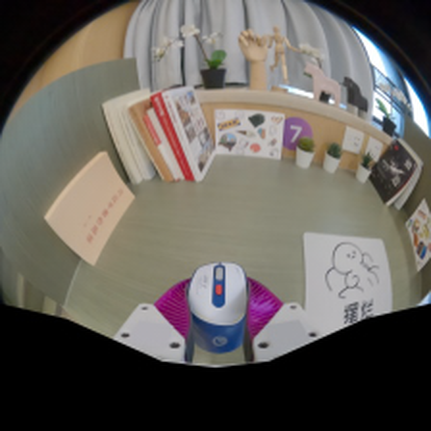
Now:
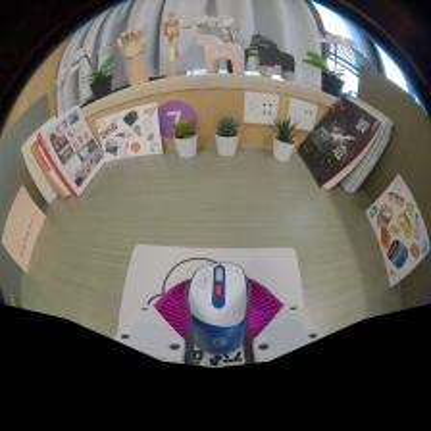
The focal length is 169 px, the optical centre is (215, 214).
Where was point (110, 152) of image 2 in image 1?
[225, 146]
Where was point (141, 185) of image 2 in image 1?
[279, 184]
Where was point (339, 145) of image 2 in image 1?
[395, 176]
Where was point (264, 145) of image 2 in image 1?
[349, 167]
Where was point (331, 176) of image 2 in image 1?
[390, 197]
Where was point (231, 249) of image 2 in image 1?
[358, 238]
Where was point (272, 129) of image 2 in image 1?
[355, 157]
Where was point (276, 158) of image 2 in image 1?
[357, 179]
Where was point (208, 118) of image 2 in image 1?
[320, 139]
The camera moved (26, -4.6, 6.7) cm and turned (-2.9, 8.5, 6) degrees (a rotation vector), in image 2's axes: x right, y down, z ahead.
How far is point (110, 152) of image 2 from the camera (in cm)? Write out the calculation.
In image 1: (225, 146)
Lens distortion: too large to triangulate
Estimated depth ≈ 42.5 cm
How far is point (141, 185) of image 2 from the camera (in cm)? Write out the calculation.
In image 1: (279, 184)
Lens distortion: too large to triangulate
Estimated depth ≈ 35.4 cm
